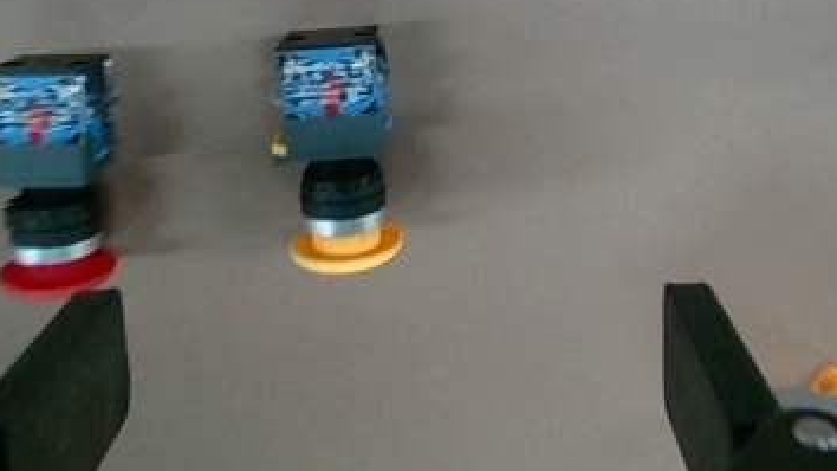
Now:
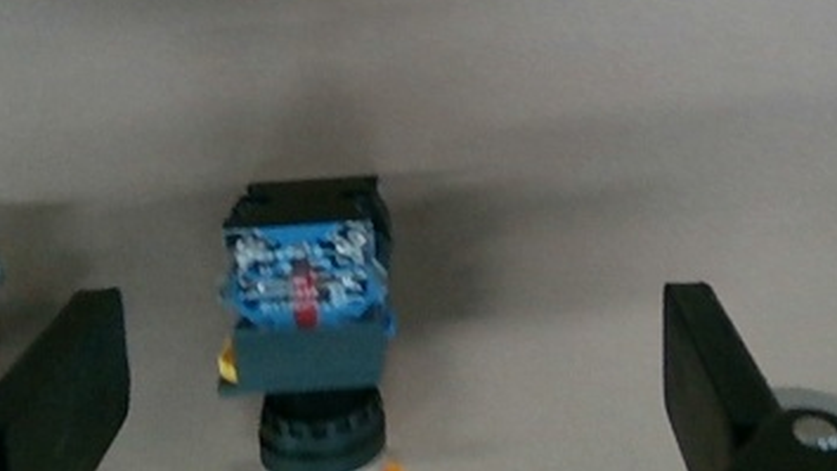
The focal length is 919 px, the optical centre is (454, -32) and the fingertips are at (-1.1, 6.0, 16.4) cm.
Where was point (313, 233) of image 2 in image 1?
[335, 54]
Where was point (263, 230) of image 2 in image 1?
[302, 52]
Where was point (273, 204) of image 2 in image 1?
[307, 40]
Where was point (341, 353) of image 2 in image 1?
[355, 135]
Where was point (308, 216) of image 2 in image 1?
[332, 44]
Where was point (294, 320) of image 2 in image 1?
[323, 112]
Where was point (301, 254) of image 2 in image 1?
[327, 67]
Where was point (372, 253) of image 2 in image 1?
[375, 68]
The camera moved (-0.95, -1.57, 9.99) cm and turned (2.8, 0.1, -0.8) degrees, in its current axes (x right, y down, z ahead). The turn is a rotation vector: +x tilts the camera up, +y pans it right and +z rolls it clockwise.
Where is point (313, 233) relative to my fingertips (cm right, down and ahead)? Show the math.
In image 1: (335, 54)
Lens distortion: small
Corrected for the turn = (335, 54) rotated by (-2.8, -0.1, 0.8) degrees = (331, 98)
Parallax in y = 98 - 233 = -135 px
Pixels from centre = 98 - (-32) = 130 px
Depth = (focal length * move down - pixels from centre * move ahead) / parallax = (919 * (-1.57) - 130 * 9.99) / (-135) = (-1442.83 - 1298.7) / (-135) = -2741.53 / (-135) = 20.3 cm
Right of the camera = (x - centre x) * depth / focal length = (313 - 454) * 20.3 / 919 = -3.1 cm
Down from the camera = (y - centre y) * depth / focal length = (233 - (-32)) * 20.3 / 919 = 5.9 cm
From the fingertips = (right, down, depth) - fingertips = (-3.1, 5.9, 20.3) - (-1.1, 6.0, 16.4) = (-2.0, -0.1, 3.9) cm
Between the fingers? no
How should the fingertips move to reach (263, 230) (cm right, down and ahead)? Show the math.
In image 1: (302, 52)
Lens distortion: small
Corrected for the turn = (302, 52) rotated by (-2.8, -0.1, 0.8) degrees = (298, 95)
Parallax in y = 95 - 230 = -135 px
Pixels from centre = 95 - (-32) = 127 px
Depth = (focal length * move down - pixels from centre * move ahead) / parallax = (919 * (-1.57) - 127 * 9.99) / (-135) = (-1442.83 - 1268.73) / (-135) = -2711.56 / (-135) = 20.1 cm
Right of the camera = (x - centre x) * depth / focal length = (263 - 454) * 20.1 / 919 = -4.2 cm
Down from the camera = (y - centre y) * depth / focal length = (230 - (-32)) * 20.1 / 919 = 5.7 cm
From the fingertips = (right, down, depth) - fingertips = (-4.2, 5.7, 20.1) - (-1.1, 6.0, 16.4) = (-3.1, -0.3, 3.7) cm
Between the fingers? no
